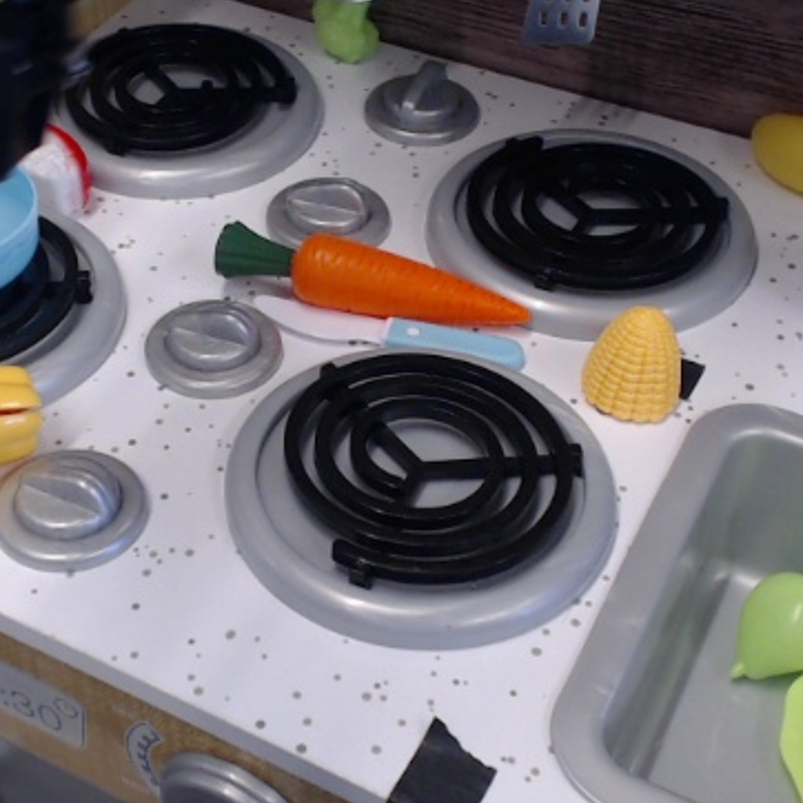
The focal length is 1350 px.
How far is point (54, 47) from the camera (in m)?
0.36
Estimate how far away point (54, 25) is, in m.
0.36
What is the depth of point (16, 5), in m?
0.36
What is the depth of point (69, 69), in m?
0.37
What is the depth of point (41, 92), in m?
0.39
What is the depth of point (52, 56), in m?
0.36
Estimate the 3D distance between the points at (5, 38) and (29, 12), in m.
0.01
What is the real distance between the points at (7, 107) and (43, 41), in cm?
2.1
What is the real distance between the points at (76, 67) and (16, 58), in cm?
1.8
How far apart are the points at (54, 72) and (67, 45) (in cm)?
0.8
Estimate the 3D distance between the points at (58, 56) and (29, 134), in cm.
4.6
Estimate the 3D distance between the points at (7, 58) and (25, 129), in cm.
4.3
